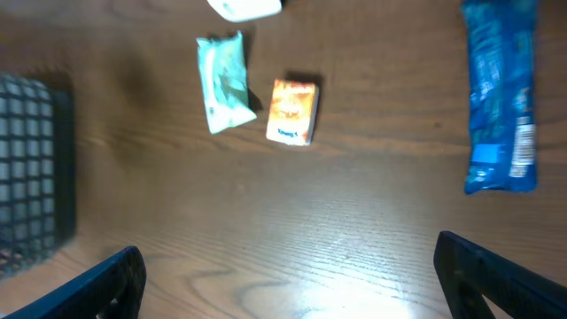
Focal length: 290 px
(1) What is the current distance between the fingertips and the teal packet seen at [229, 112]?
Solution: I estimate 12.3 in.
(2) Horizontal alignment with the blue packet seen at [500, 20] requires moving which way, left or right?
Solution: I'm going with right.
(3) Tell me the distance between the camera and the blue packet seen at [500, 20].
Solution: The blue packet seen at [500, 20] sits about 10.0 in away.
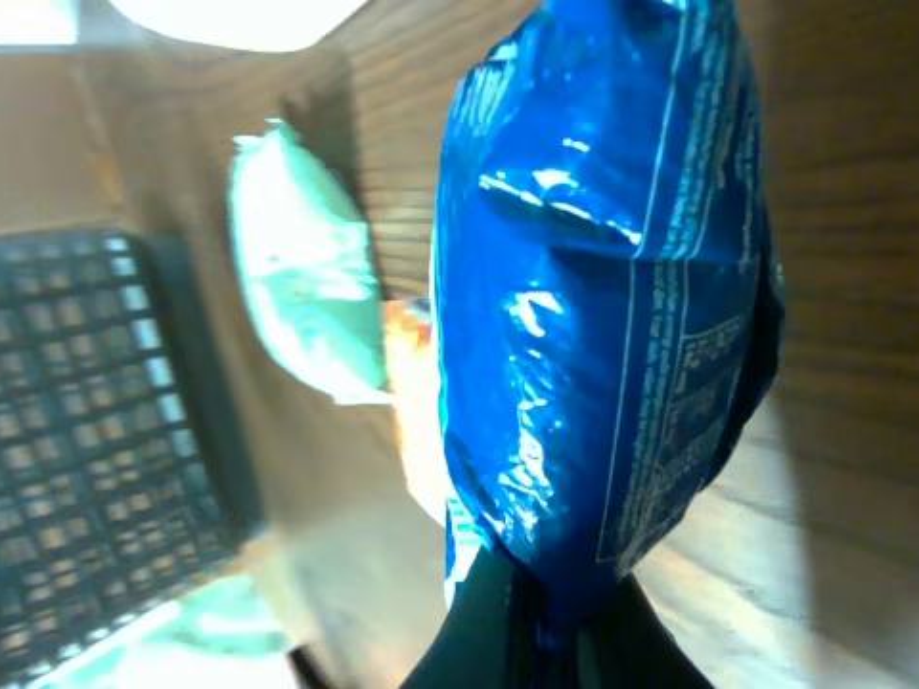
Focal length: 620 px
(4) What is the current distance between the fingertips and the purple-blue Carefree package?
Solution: I estimate 2.1 in.
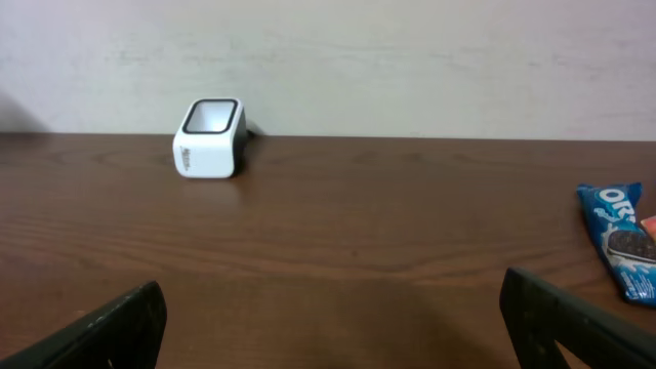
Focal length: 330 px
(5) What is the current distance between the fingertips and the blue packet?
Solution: I estimate 14.2 in.
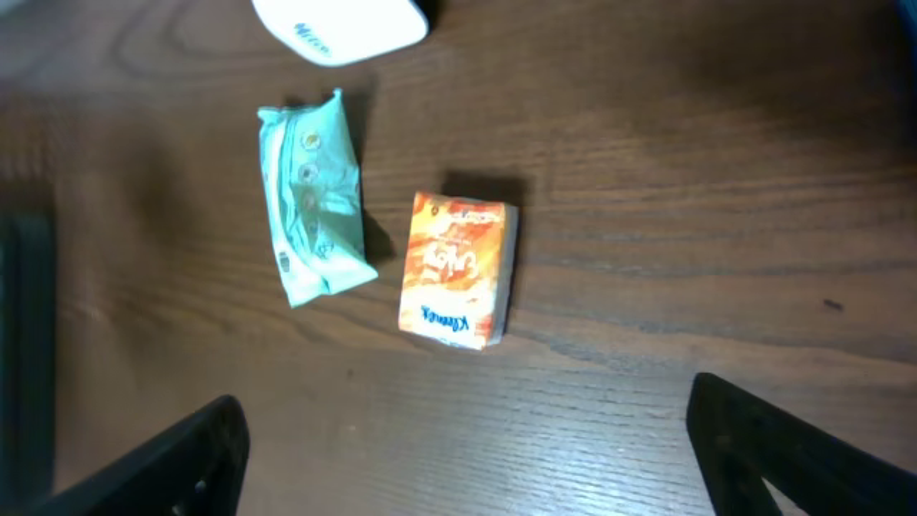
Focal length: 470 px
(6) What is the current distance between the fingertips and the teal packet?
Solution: I estimate 8.3 in.
